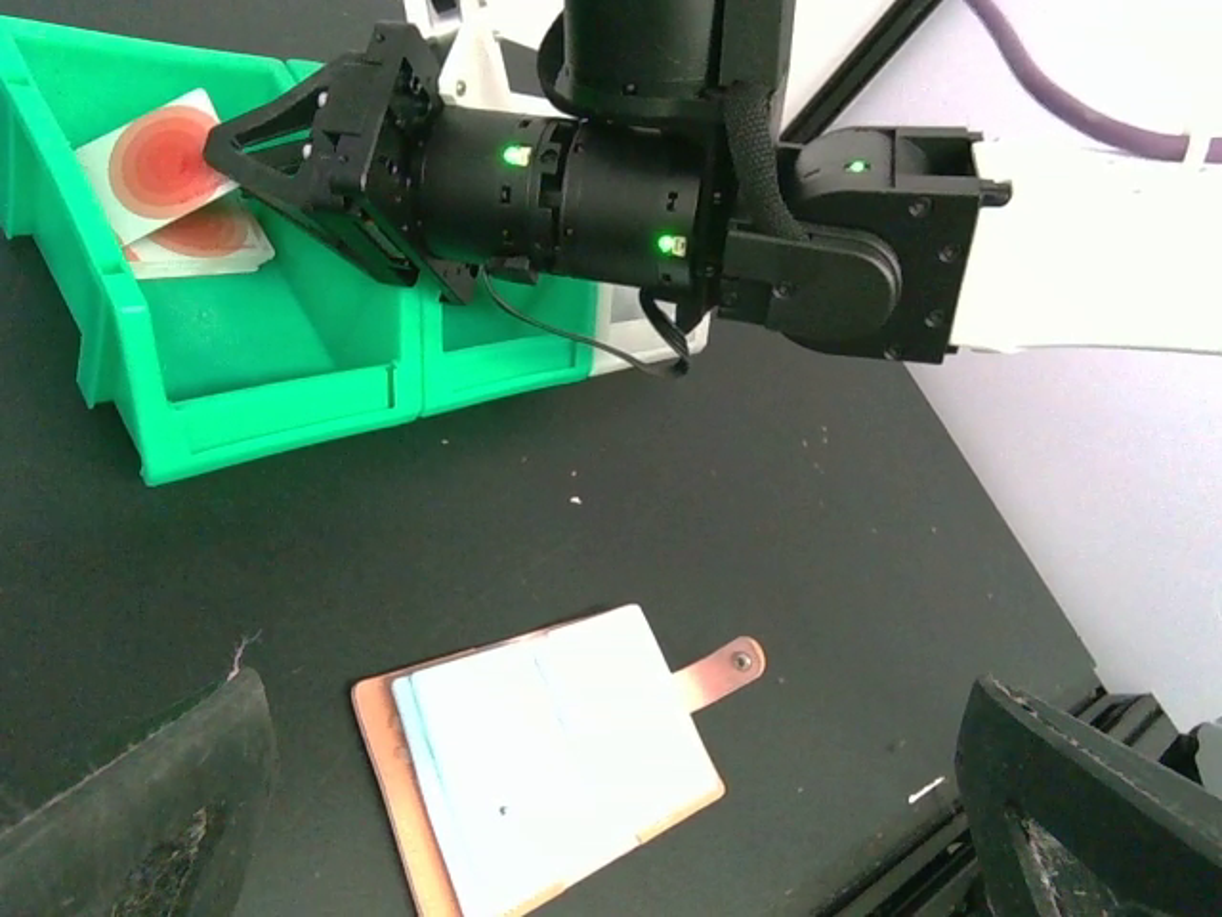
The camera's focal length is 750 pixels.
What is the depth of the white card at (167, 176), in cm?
30.3
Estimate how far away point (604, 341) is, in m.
0.436
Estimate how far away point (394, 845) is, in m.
0.275
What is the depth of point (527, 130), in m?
0.253
